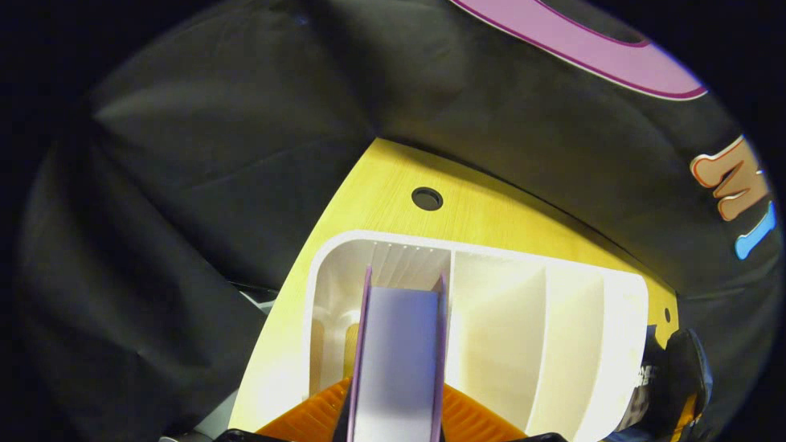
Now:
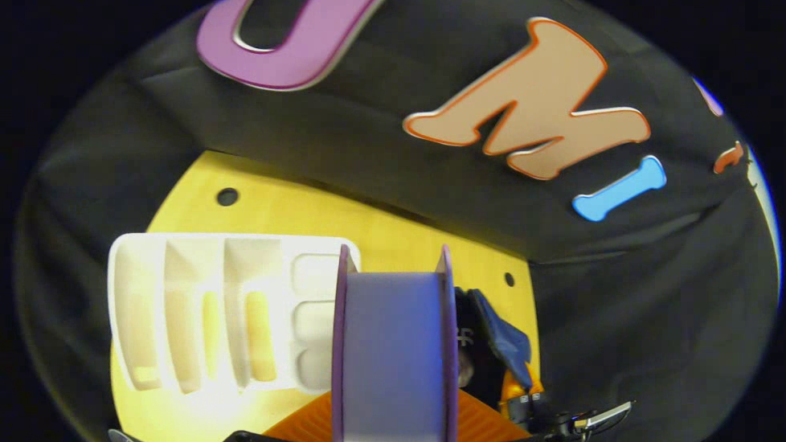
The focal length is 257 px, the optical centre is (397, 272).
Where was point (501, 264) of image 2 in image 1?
[663, 300]
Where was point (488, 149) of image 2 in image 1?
[717, 192]
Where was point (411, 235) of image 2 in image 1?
[606, 265]
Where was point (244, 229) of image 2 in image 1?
[458, 243]
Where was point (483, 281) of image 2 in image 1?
[655, 317]
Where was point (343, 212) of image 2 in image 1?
[553, 234]
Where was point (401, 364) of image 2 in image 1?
moved
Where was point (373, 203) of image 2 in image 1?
[574, 227]
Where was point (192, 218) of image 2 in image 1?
[386, 218]
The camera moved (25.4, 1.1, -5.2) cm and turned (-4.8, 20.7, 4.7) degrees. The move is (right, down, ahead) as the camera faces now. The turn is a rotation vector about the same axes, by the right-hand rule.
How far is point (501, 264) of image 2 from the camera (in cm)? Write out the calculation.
Match in image 1: (663, 300)
Lens distortion: too large to triangulate
Estimated depth ≈ 76.9 cm
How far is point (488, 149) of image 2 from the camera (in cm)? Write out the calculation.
Match in image 1: (717, 192)
Lens distortion: too large to triangulate
Estimated depth ≈ 29.9 cm
